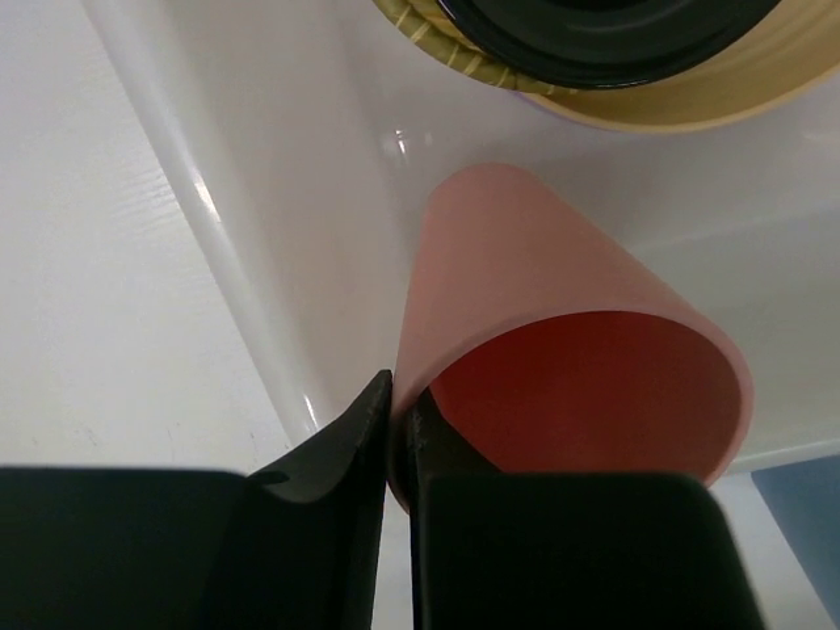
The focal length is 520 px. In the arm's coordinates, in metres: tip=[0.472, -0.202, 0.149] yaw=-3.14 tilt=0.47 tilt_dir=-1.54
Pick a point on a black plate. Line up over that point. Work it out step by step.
Black plate: pixel (591, 45)
Going straight down, the gripper lands at: (413, 254)
Error right in the image ≈ 0.066 m
Error up in the image ≈ 0.093 m
Image right, in the arm's axes = (cos(yaw), sin(yaw)) = (cos(-3.14), sin(-3.14)) = (-1.000, -0.002)
Image up, in the arm's axes = (-sin(yaw), cos(yaw)) = (0.002, -1.000)
Move = error right · image right + error up · image up = 0.066 · (-1.000, -0.002) + 0.093 · (0.002, -1.000) = (-0.066, -0.093) m
Target = tip + move = (0.472, -0.202) + (-0.066, -0.093) = (0.406, -0.295) m
Distance to move = √((-0.066)² + (-0.093)²) = 0.114 m
Lined up before the move (within 0.02 m)? 0.114 ≥ 0.02, so no
